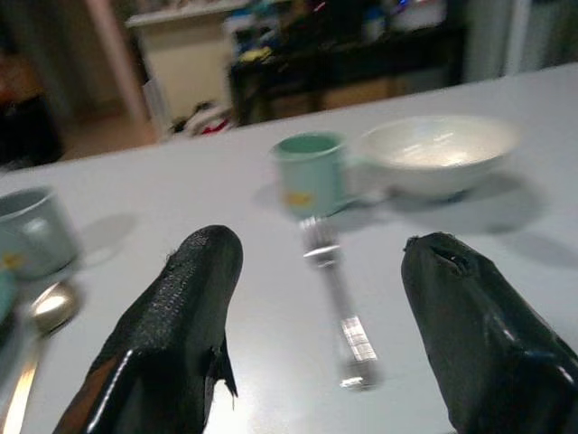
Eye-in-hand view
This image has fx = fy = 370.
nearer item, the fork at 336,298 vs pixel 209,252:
Pixel 209,252
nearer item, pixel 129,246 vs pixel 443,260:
Pixel 443,260
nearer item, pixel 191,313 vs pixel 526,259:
Pixel 191,313
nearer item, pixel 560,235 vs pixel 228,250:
Pixel 228,250
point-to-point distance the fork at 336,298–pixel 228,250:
23 cm
